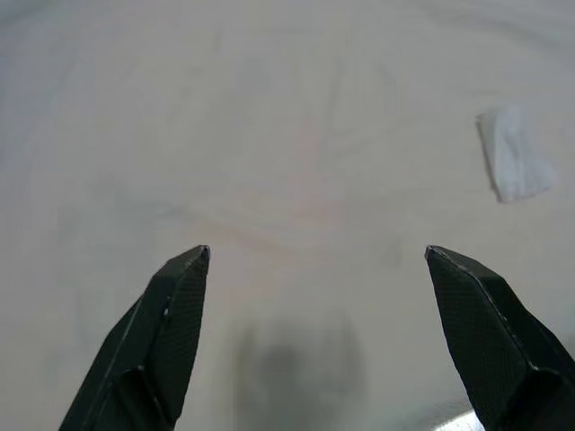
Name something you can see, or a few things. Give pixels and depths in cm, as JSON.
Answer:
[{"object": "small white scrap", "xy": [513, 154], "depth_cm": 34.1}]

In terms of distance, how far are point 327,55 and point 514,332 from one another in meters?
0.44

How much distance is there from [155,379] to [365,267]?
0.27 m

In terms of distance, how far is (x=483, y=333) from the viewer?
78 millimetres

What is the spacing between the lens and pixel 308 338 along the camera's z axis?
30.3 centimetres

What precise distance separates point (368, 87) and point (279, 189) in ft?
0.52

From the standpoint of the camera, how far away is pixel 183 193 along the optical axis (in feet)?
1.29

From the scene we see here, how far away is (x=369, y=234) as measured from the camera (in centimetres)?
33.3

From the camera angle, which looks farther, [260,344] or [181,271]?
[260,344]

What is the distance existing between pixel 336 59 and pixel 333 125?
102mm

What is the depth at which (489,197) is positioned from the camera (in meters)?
0.33

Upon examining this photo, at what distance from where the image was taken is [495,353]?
0.07 meters

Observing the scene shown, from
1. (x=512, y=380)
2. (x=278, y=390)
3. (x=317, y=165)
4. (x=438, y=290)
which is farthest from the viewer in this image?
(x=317, y=165)

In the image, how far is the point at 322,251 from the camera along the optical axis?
33.4 centimetres

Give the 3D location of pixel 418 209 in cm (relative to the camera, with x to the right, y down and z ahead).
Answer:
(11.9, -0.1, 33.4)

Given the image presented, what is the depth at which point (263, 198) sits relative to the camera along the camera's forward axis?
0.37 metres

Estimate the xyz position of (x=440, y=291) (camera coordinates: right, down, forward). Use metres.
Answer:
(0.043, 0.023, 0.104)

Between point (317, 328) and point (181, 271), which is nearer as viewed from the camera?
point (181, 271)
